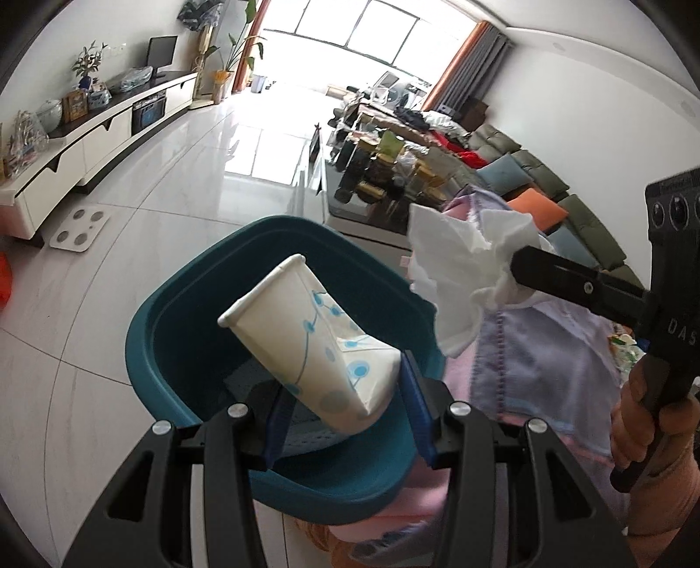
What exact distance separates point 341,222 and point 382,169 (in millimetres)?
348

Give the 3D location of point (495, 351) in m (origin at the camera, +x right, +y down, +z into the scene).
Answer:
(0.087, 0.037, 0.144)

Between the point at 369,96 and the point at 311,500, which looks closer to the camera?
the point at 311,500

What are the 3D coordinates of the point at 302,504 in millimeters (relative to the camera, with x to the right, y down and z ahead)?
(-23, 101, 96)

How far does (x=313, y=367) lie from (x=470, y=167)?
8.024 ft

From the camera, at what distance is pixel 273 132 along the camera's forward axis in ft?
6.391

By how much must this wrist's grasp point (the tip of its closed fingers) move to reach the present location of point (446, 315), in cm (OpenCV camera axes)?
(4.1, -2.4, -2.1)

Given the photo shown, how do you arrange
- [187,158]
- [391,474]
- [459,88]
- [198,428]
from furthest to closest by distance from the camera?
[459,88] → [187,158] → [391,474] → [198,428]

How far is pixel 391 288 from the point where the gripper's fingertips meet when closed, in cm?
12.4

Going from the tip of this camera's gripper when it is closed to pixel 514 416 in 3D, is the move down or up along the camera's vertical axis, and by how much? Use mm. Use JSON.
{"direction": "down", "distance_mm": 33}

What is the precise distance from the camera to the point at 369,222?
0.819 metres

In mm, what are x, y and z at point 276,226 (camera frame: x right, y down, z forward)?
(-63, -53, 216)

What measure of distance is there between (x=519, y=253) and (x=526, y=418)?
9.1cm

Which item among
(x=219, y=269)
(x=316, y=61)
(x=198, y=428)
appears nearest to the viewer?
(x=198, y=428)

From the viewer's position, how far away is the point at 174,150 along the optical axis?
130.4 cm

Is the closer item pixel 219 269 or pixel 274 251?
pixel 219 269

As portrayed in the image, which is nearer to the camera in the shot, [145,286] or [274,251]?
[274,251]

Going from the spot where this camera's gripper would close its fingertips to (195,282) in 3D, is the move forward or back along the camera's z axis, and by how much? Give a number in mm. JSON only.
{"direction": "forward", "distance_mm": 27}

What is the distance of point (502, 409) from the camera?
115 mm

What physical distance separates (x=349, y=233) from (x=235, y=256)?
616mm

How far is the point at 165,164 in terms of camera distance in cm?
118.8

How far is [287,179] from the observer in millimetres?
1532

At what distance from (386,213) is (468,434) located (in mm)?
888

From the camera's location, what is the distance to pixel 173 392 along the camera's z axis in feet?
0.351

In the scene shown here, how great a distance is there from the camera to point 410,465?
0.424ft

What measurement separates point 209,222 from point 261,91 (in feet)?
9.317

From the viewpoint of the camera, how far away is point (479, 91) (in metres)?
2.537
